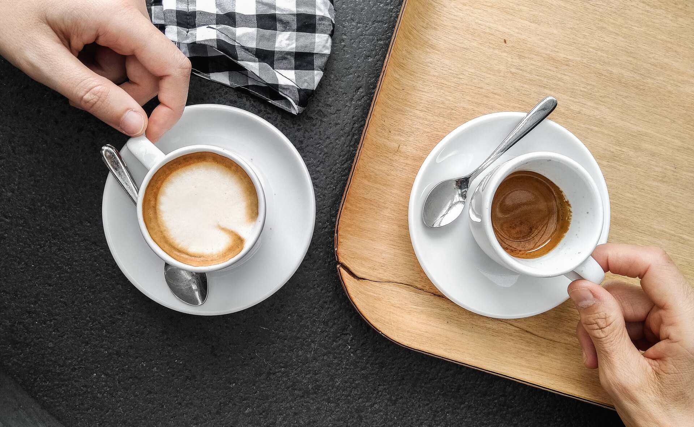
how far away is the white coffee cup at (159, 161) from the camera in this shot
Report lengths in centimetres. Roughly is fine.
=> 27
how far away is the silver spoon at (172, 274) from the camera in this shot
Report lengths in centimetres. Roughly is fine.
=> 31
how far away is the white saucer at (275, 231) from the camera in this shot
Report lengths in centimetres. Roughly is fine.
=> 31
